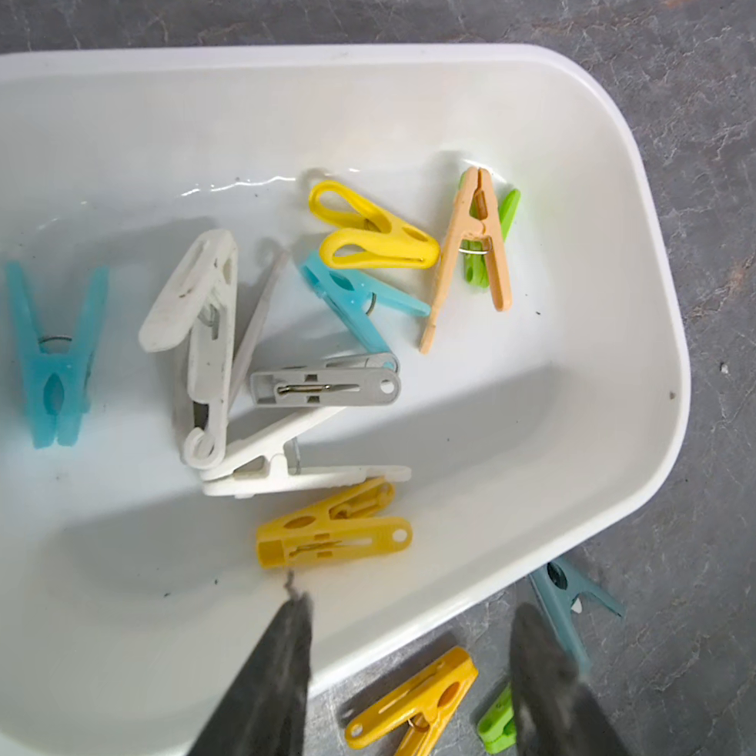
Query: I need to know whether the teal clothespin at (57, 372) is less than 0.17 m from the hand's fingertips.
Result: Yes.
